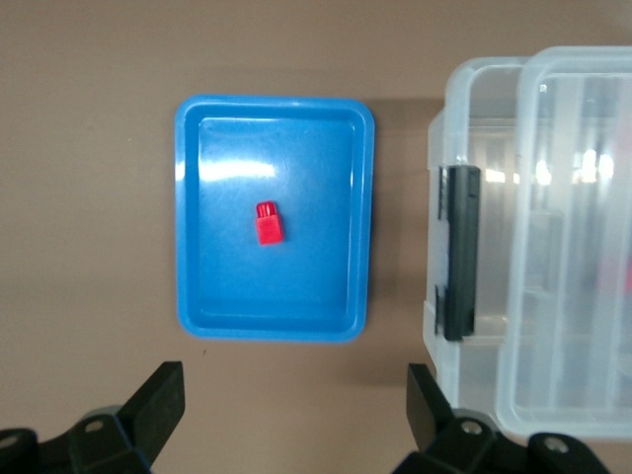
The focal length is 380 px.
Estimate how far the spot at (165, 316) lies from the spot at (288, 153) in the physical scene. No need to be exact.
30 cm
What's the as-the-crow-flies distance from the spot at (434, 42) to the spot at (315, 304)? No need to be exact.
40 cm
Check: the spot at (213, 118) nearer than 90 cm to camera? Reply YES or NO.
YES
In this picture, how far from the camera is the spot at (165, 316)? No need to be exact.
57 cm
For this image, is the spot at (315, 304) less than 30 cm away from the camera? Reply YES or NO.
NO
